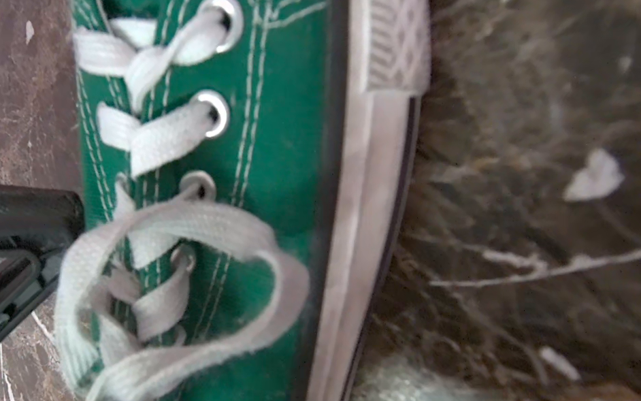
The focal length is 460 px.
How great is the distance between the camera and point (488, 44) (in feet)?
0.344

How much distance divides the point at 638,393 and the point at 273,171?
0.246ft

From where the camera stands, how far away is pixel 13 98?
0.741 ft

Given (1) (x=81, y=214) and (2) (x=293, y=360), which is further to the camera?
(1) (x=81, y=214)

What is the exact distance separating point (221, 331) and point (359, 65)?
0.197ft

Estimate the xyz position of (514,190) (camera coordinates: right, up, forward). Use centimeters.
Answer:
(3.5, 0.1, 10.4)

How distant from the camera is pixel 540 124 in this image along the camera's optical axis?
0.101 m

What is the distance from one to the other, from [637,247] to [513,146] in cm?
2.6

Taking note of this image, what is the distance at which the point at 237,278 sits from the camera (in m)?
0.102

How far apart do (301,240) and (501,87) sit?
4.6 cm

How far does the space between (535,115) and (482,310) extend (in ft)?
0.122

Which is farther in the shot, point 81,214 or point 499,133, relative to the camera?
point 81,214

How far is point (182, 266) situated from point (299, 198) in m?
0.032

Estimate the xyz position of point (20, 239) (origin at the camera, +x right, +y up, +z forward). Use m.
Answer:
(-0.083, -0.009, 0.111)

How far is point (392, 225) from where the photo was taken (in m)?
0.107

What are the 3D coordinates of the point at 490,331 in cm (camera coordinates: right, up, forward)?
(3.4, -2.7, 10.7)

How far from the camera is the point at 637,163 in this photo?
94 mm

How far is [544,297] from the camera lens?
0.334 ft

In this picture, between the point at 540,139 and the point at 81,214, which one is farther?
the point at 81,214

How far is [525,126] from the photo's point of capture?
0.102 m

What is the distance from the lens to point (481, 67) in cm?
10.6
